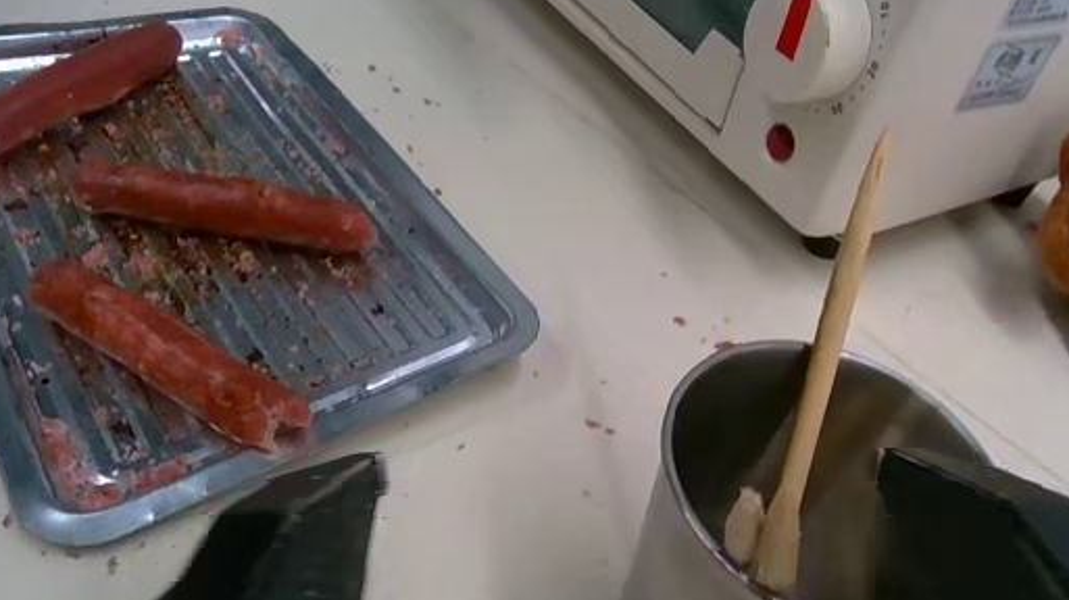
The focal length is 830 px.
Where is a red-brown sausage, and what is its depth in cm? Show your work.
Position in the image: (82, 82)
Endpoints: (54, 62), (79, 113)
Apparent span = √((79 - 54)² + (113 - 62)²) = 57 px
True span ≈ 1.9 cm
Depth = focal length × true span / apparent span = 830 × 1.9 / 57 = 27.7 cm
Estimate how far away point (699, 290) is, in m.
0.32
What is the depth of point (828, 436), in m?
0.18
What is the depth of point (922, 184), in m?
0.32
